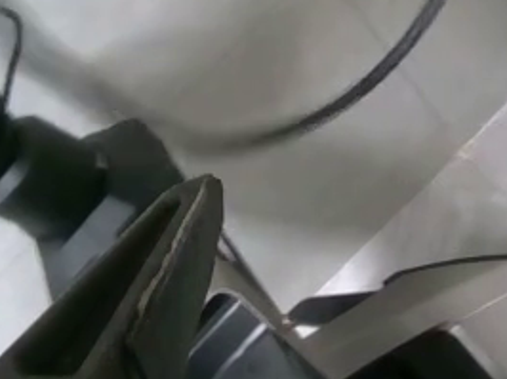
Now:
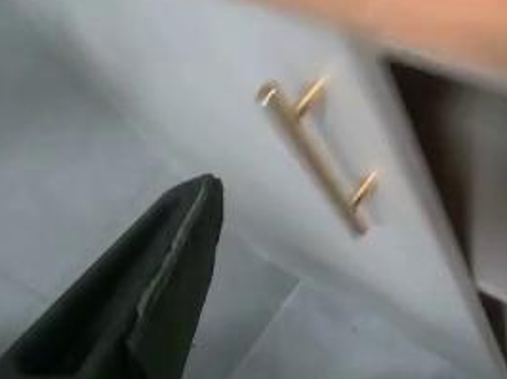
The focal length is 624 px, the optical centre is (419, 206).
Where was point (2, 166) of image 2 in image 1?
out of view
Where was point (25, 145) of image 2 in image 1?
out of view
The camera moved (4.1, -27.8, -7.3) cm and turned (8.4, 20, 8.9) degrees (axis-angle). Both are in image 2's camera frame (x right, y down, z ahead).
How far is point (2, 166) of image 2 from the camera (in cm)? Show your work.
Match in image 1: out of view, so can't triangulate
Depth by eye ~ 60.3 cm
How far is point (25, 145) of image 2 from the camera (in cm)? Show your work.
Match in image 1: out of view, so can't triangulate
Depth by eye ~ 61.3 cm
